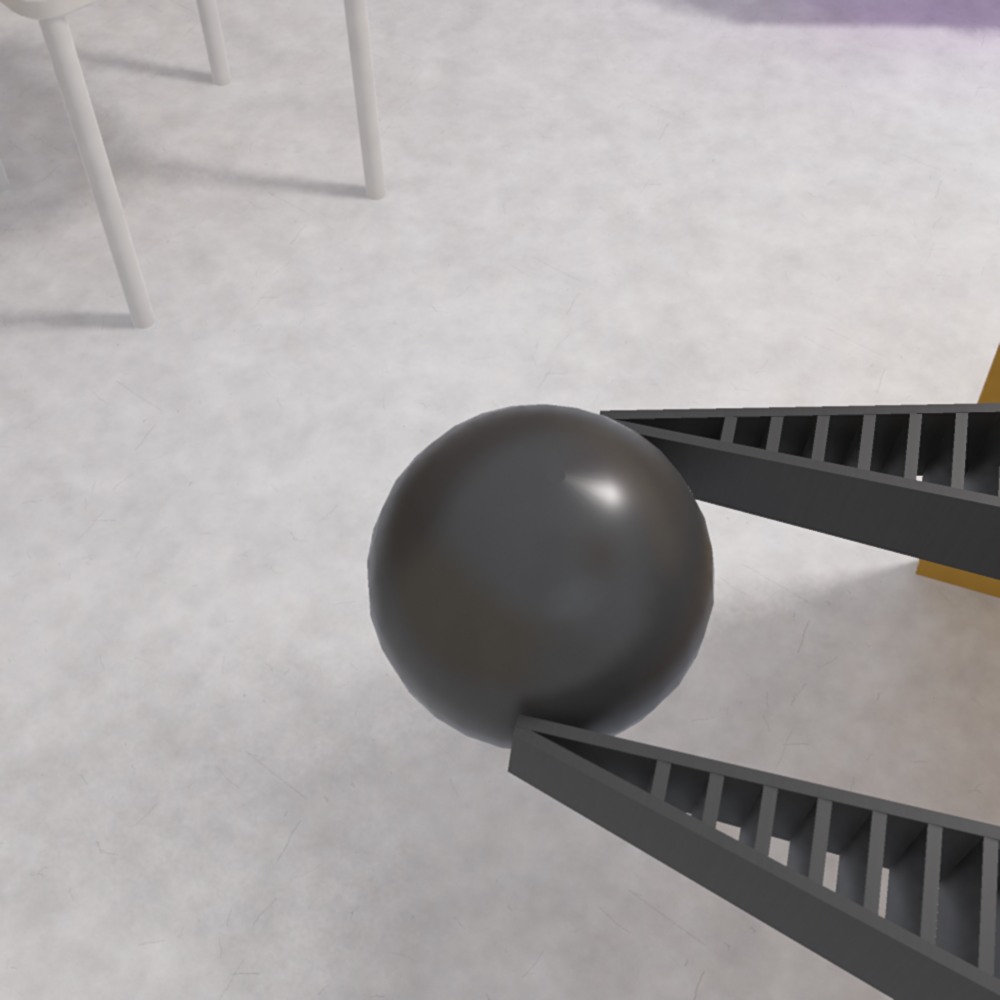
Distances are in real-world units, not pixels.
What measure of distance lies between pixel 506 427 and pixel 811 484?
0.223 feet

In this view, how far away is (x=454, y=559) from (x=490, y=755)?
43.59 inches

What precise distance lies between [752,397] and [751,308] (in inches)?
6.20

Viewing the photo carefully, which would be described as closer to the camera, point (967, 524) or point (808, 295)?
point (967, 524)

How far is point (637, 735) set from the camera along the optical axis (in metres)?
1.322

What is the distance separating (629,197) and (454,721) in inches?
66.39

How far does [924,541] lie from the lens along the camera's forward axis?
275mm

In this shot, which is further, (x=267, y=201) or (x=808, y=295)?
(x=267, y=201)

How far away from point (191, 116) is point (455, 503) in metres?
1.910

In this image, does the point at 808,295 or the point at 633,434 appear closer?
the point at 633,434

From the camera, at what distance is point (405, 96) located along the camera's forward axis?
2020mm

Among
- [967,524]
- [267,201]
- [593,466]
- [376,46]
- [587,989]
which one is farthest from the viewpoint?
[376,46]

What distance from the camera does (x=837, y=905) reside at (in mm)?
214

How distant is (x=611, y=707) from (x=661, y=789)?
18 millimetres

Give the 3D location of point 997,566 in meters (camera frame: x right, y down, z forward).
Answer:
(0.102, 0.014, 0.275)

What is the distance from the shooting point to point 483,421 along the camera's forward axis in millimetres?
247

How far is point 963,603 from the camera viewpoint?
1.414 m

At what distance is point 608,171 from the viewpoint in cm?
189.4

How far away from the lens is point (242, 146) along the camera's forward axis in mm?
1948

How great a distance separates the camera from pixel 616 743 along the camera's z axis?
230mm

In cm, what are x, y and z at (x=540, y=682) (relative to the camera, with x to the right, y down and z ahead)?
(0.7, 3.1, 23.0)

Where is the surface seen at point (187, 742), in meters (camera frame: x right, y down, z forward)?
(-0.309, 0.240, 1.326)

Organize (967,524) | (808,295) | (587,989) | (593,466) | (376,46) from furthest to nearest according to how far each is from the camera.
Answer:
(376,46) → (808,295) → (587,989) → (967,524) → (593,466)
